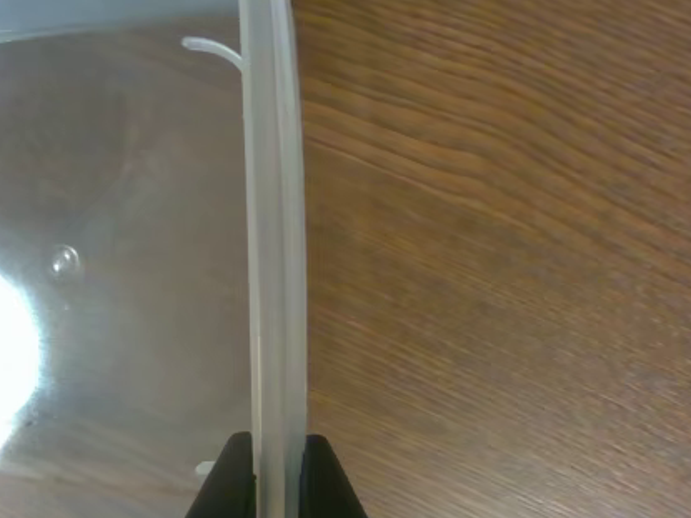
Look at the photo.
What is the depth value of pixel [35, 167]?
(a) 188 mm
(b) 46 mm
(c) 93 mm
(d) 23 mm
(a) 188 mm
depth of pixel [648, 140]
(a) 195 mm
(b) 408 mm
(a) 195 mm
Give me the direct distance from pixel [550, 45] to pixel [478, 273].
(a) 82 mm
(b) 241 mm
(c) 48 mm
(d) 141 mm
(a) 82 mm
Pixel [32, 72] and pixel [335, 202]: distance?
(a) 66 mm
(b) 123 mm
(b) 123 mm
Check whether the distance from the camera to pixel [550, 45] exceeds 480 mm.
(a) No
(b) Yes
(a) No
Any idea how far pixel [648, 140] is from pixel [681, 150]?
11 mm
